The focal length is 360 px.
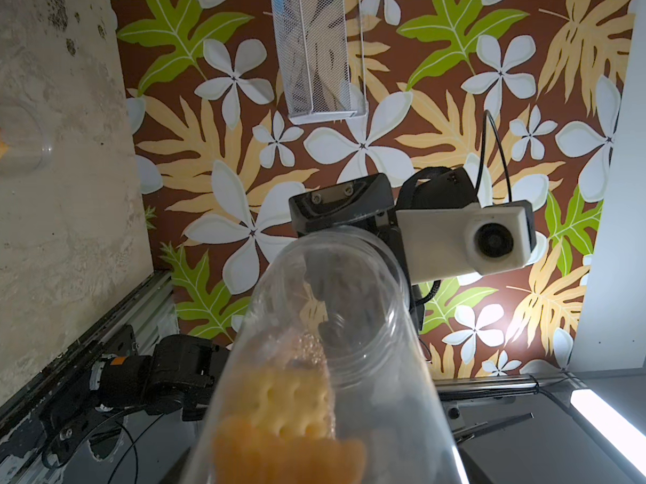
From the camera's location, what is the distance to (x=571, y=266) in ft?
2.645

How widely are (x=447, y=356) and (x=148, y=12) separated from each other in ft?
2.922

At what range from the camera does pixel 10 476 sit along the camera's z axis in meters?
0.331

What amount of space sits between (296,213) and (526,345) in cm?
84.9

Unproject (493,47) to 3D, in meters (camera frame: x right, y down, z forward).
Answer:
(0.321, -0.341, 0.697)

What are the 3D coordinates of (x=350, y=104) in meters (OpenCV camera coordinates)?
(0.052, -0.243, 0.702)

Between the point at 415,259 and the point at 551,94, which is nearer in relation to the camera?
the point at 415,259

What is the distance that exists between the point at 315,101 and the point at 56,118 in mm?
410

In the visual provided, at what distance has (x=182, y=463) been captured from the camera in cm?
8.2

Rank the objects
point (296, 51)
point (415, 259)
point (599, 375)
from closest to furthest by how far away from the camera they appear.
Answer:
point (415, 259) → point (296, 51) → point (599, 375)

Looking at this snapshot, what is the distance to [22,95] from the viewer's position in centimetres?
38.6

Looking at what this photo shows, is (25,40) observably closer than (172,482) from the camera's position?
No

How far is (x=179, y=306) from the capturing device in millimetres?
782

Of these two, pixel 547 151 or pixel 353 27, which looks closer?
pixel 353 27

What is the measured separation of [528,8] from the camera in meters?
0.688

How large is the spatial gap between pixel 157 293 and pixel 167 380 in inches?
11.43

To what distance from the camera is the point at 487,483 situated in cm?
7.5

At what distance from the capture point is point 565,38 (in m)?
0.702

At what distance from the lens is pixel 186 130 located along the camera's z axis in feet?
2.319

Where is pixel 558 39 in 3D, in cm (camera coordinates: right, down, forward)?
(44.6, -35.7, 70.2)

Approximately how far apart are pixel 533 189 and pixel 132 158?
78.1cm

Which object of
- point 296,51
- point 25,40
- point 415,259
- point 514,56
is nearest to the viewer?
point 415,259

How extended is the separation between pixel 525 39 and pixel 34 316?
34.36 inches
